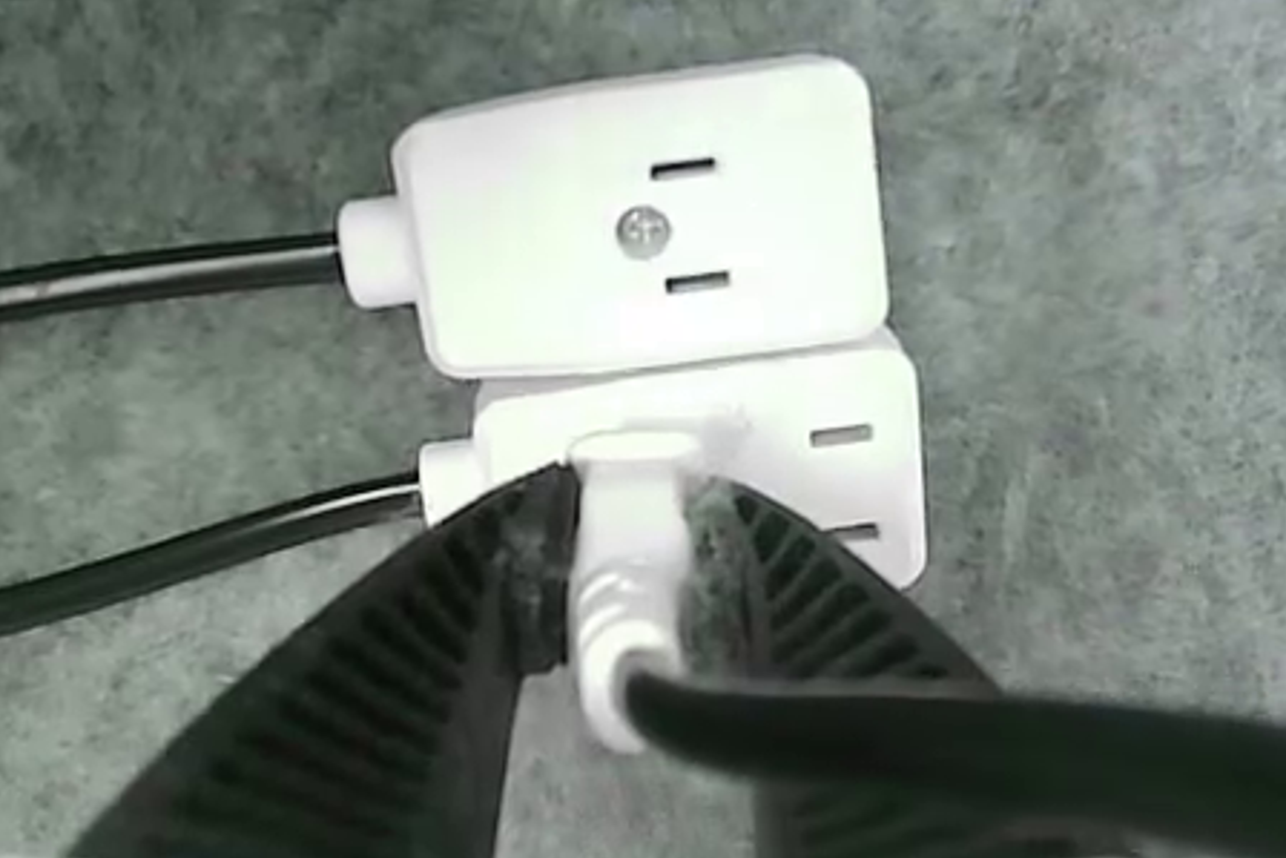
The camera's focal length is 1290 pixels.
**Please work out how wide the white plug at pixel column 676, row 219 is.**
34 millimeters

**How long is the white plug at pixel column 676, row 219, measured along its longest visible side?**
64 millimeters

**Depth to the white plug at pixel column 676, row 219, please.**
152 millimeters

